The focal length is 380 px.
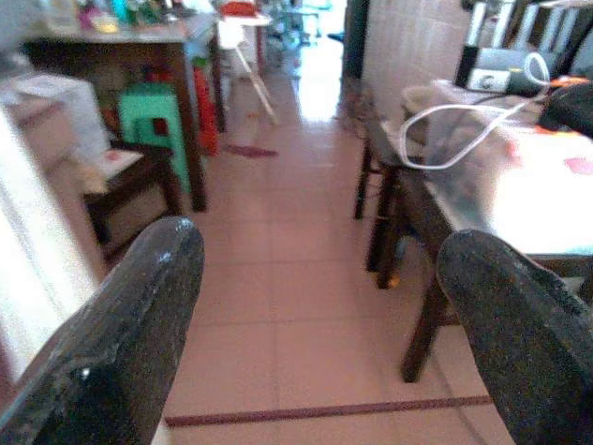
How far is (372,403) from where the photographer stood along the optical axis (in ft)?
3.012

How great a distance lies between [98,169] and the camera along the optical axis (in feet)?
3.283

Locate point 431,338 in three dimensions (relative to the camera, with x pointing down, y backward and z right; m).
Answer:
(0.263, -0.855, 0.304)

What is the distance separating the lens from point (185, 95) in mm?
1305

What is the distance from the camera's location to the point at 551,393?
0.063 meters

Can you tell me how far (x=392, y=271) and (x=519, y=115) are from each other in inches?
23.16

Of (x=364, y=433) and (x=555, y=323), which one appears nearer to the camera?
(x=555, y=323)

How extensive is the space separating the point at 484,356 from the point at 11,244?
534mm

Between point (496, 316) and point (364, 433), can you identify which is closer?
point (496, 316)

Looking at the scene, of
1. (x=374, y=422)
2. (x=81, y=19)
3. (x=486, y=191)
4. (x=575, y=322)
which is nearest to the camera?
(x=575, y=322)

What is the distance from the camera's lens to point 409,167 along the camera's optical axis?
3.445 feet

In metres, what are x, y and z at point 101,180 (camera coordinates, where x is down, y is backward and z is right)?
(-0.102, -0.917, -0.472)

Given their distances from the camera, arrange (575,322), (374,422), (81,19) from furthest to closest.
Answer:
(81,19) → (374,422) → (575,322)

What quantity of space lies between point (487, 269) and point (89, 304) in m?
0.079

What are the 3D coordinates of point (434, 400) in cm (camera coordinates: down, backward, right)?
(43.5, -92.3, 33.6)

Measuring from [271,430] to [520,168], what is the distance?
75.7 centimetres

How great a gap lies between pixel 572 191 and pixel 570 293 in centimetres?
72.1

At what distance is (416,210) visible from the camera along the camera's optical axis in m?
0.892

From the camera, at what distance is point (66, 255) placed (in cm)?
51.6

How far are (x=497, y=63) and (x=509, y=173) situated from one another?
1.265ft

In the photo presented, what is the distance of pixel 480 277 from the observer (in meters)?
0.084

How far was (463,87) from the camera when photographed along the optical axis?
0.934 meters
